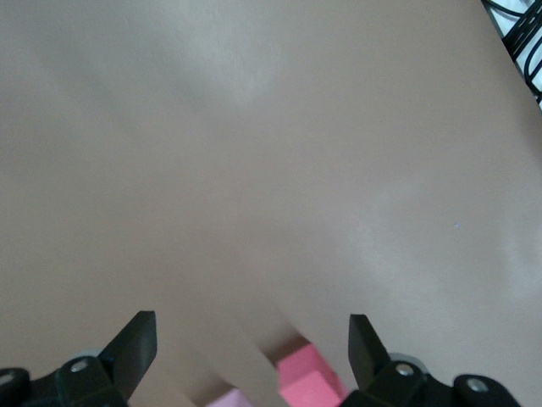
Should the gripper go up or down in the onboard camera view so it's aimed squarely at the pink block at (309,383)? Answer in a sentence.
Per the wrist feed, pointing the jaws at the pink block at (309,383) needs a move down.
